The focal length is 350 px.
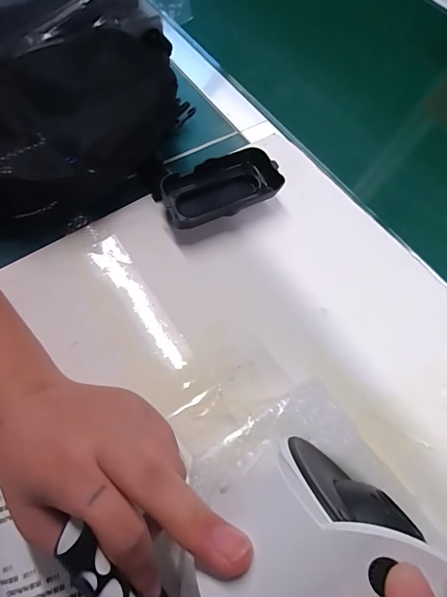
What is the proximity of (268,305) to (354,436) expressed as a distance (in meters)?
0.115

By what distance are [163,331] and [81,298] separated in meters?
0.073

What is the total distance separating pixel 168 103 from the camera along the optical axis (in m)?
0.345

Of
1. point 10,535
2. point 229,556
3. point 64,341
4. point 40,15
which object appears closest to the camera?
point 229,556

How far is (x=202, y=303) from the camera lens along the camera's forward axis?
29.8 centimetres

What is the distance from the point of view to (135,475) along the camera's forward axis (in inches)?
5.62

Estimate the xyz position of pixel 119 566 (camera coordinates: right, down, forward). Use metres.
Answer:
(-0.042, 0.105, 0.141)

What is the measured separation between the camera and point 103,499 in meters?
0.142

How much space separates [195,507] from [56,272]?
21.7 centimetres

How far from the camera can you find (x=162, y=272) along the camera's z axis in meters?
0.301

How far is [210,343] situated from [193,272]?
64mm

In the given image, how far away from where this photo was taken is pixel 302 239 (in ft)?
1.117

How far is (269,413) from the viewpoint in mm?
234

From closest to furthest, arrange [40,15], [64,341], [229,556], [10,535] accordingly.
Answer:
1. [229,556]
2. [10,535]
3. [64,341]
4. [40,15]

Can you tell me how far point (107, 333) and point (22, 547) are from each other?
141mm

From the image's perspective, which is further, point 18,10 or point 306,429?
point 18,10

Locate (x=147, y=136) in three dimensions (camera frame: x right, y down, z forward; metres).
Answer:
(-0.071, -0.149, 0.311)

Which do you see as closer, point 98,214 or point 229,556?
point 229,556

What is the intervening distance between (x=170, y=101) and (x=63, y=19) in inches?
4.85

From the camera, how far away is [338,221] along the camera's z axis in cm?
35.2

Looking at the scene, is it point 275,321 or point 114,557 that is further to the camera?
point 275,321

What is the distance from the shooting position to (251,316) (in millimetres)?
302

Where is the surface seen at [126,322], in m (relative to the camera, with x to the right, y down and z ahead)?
(-0.080, 0.019, 0.279)
